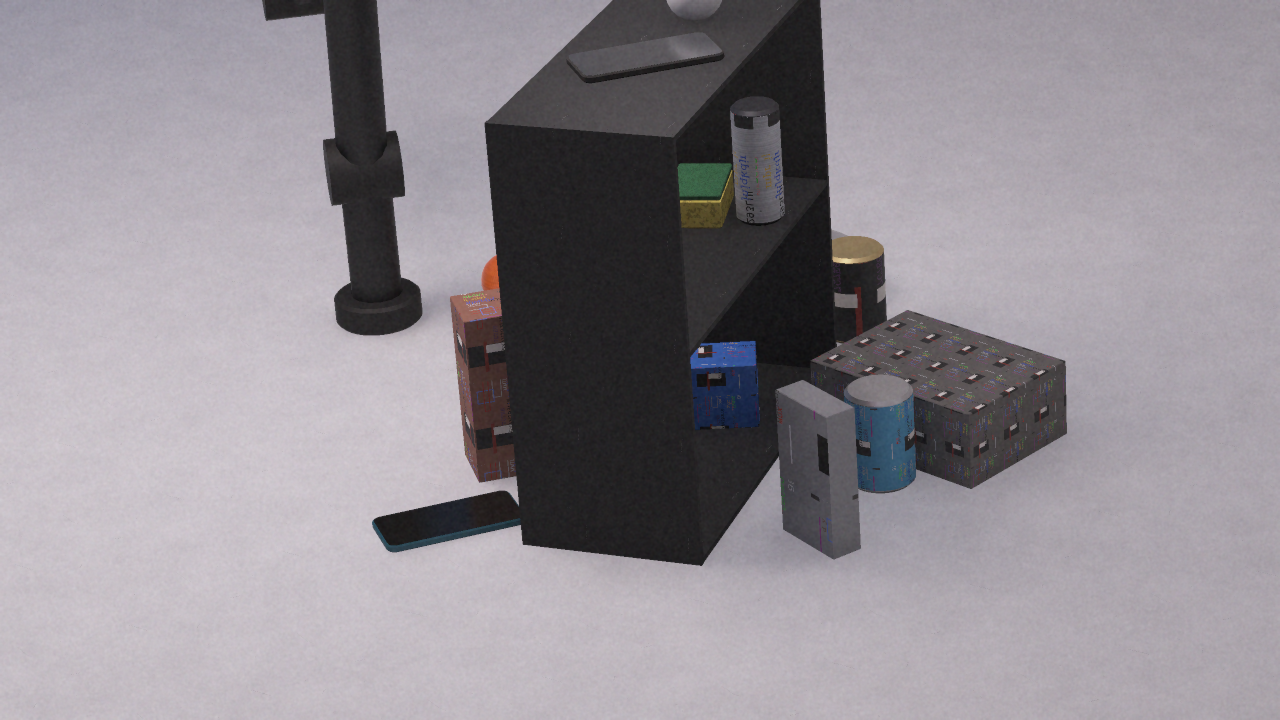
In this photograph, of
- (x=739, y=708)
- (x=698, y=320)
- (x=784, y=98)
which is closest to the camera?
(x=739, y=708)

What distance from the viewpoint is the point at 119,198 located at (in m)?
4.811

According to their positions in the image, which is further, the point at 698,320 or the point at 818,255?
the point at 818,255

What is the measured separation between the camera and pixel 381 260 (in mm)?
4345

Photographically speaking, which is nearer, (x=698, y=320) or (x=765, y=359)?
(x=698, y=320)

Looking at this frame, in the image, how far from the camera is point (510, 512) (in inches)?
153.94

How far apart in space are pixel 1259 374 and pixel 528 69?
4.626 ft

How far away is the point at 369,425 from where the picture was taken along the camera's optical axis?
4.144 metres

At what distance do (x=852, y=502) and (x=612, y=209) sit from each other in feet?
1.340

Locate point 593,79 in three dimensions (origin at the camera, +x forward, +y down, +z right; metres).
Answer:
(3.732, -0.288, -0.048)

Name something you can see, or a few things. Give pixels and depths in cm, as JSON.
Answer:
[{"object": "can", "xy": [757, 160], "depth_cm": 393.5}]

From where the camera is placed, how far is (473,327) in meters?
3.917

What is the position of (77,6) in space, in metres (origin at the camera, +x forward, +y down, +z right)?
(5.516, -0.536, -0.853)

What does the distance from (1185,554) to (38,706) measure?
1.176 m

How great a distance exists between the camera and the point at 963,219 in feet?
14.970

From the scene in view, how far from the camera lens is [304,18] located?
5400 millimetres

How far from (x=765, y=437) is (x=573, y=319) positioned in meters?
0.401

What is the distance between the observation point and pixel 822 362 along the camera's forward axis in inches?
157.72
